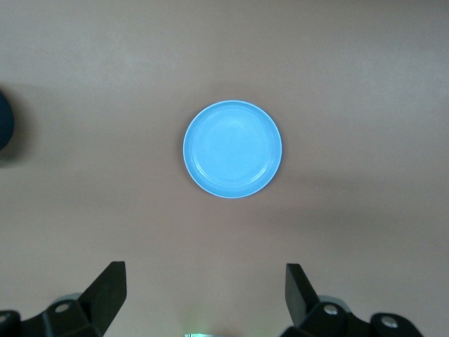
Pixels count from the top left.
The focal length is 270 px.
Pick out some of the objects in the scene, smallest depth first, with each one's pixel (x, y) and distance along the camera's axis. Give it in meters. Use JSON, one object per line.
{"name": "dark blue round object", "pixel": [6, 116], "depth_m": 0.534}
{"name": "blue plate", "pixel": [232, 149], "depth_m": 0.560}

